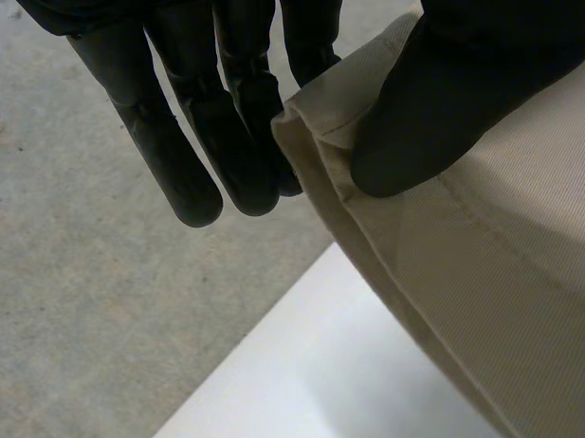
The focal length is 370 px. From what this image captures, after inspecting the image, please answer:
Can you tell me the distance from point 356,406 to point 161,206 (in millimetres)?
356

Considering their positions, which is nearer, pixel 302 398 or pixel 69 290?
pixel 302 398

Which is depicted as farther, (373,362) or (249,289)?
(249,289)

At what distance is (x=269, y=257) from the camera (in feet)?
1.790

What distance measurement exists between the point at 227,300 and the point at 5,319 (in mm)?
268

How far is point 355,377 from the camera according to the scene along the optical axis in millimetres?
294

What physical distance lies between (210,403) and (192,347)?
0.089 metres

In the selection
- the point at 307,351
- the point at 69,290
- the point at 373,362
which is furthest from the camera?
the point at 69,290

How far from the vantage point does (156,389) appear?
505 millimetres

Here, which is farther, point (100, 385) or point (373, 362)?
point (100, 385)

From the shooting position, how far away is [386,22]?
1.947 feet

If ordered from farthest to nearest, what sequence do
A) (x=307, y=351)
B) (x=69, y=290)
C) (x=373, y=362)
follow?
(x=69, y=290) > (x=307, y=351) > (x=373, y=362)

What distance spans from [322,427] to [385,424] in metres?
0.059

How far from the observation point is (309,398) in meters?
0.317

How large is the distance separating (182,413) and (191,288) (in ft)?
0.534

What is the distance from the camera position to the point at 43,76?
1.503 feet

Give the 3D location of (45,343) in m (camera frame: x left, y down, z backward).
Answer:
(0.309, 0.157, -0.466)

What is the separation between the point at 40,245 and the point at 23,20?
27.4 cm

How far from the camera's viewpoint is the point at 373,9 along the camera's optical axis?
58.6 centimetres

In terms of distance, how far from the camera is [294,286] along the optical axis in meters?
0.546

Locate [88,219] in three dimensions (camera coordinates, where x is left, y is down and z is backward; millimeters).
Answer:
(260, 1, -476)

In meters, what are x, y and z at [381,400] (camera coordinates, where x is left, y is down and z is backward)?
(-0.062, 0.127, -0.257)

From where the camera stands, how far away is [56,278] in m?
0.467
